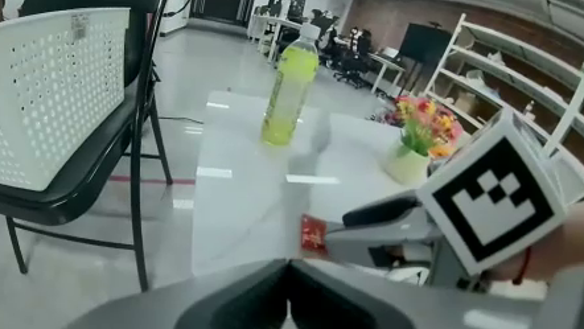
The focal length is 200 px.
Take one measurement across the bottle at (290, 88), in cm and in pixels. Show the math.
Real size ≈ 21.7 cm
Endpoints: (272, 144), (312, 24)
Apparent size = √((312 - 272)² + (144 - 24)²) = 126 px
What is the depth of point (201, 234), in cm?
20.1
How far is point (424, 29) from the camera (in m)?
2.90
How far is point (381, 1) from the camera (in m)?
4.24
